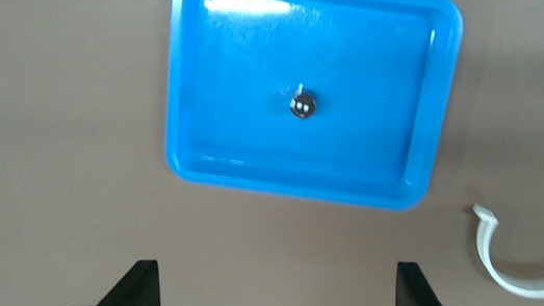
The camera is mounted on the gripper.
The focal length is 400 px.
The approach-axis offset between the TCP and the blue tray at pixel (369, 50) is 342mm.
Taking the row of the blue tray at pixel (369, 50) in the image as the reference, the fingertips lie below it.
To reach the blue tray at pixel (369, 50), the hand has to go right.
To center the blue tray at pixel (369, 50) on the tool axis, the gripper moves 91mm to the right and 133mm up.
